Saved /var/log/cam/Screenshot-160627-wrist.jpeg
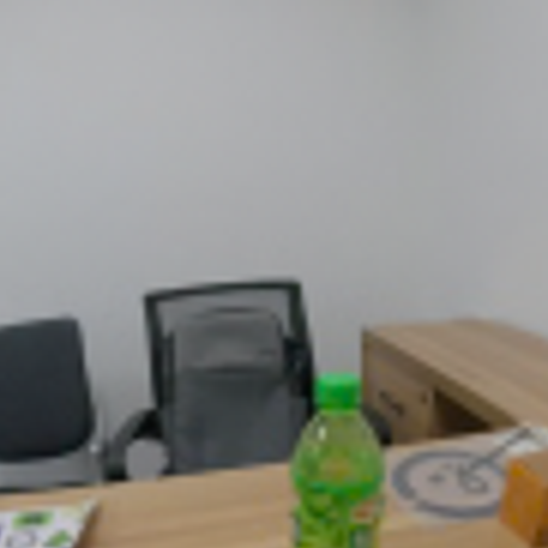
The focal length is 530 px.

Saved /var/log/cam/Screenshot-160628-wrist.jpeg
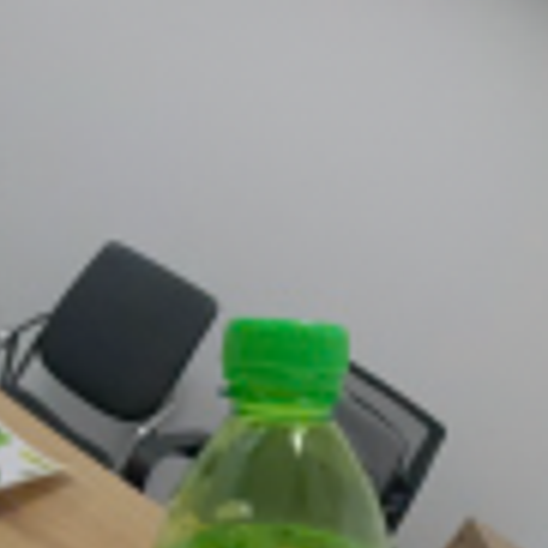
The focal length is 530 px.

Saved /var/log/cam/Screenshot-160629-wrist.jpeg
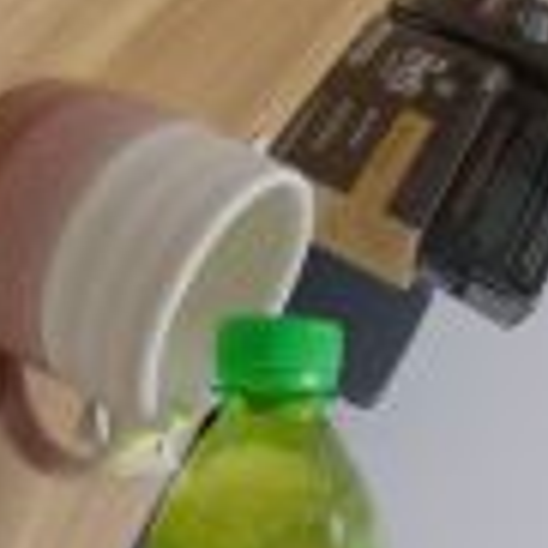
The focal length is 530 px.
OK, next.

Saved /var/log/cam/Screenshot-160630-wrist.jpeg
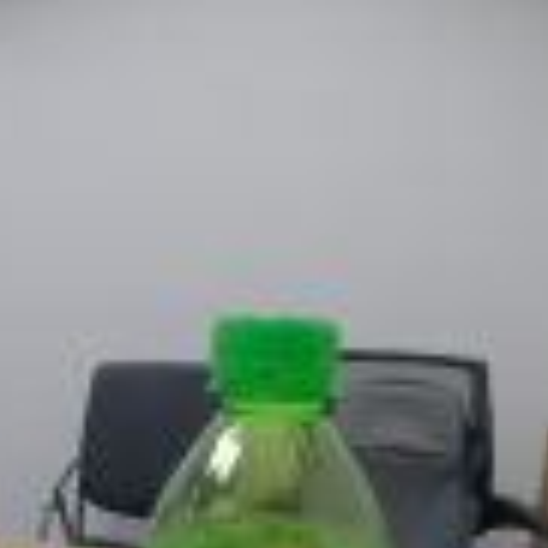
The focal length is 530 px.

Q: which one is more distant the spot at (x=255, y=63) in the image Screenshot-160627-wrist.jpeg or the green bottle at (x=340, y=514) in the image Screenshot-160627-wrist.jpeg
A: the spot at (x=255, y=63) in the image Screenshot-160627-wrist.jpeg
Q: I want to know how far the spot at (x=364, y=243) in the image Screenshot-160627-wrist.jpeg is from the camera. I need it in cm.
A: 183 centimetres
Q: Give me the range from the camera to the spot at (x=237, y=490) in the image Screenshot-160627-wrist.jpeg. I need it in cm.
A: 58 centimetres
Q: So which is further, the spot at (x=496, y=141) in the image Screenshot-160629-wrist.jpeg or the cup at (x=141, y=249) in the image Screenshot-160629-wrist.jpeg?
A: the spot at (x=496, y=141) in the image Screenshot-160629-wrist.jpeg
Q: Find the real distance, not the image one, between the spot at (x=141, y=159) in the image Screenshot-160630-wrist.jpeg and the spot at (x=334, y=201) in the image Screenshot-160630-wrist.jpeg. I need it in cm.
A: 61 centimetres
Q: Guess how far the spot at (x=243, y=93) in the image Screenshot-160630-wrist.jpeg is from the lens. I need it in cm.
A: 162 centimetres
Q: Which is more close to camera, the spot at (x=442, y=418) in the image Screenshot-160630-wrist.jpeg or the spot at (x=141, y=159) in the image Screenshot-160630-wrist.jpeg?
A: the spot at (x=442, y=418) in the image Screenshot-160630-wrist.jpeg
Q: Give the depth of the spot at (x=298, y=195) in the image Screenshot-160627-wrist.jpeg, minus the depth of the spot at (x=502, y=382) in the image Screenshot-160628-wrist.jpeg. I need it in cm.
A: 32 centimetres
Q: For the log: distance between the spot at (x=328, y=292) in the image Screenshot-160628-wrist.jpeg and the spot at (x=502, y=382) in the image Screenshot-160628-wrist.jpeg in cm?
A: 59 centimetres
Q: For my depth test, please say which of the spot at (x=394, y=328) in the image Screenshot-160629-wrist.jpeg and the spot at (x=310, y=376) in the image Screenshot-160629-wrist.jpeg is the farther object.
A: the spot at (x=394, y=328) in the image Screenshot-160629-wrist.jpeg
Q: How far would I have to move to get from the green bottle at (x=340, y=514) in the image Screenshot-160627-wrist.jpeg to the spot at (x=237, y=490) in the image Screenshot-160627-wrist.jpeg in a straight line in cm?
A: 29 centimetres
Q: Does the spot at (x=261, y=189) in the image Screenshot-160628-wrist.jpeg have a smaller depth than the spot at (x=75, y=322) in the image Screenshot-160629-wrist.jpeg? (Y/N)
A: N
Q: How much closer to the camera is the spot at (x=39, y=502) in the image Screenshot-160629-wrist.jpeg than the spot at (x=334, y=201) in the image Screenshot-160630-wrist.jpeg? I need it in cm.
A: 132 centimetres
